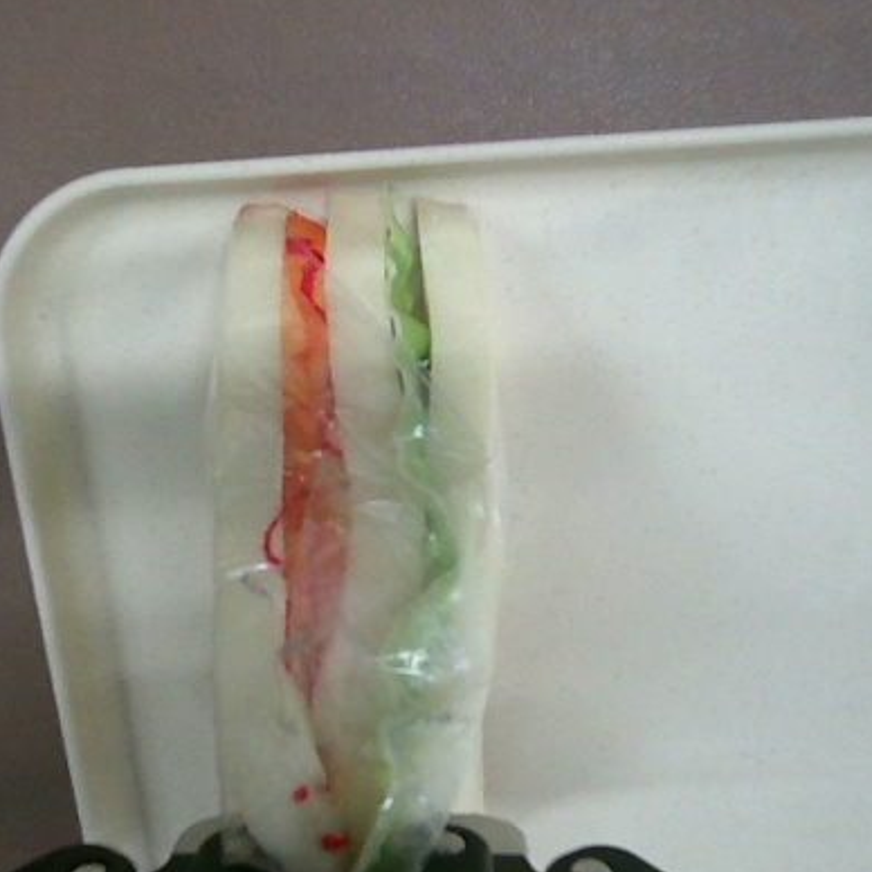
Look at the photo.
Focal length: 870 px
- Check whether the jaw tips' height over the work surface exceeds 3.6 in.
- No
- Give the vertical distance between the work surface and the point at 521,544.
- 0.0 in
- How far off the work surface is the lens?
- 7.7 in
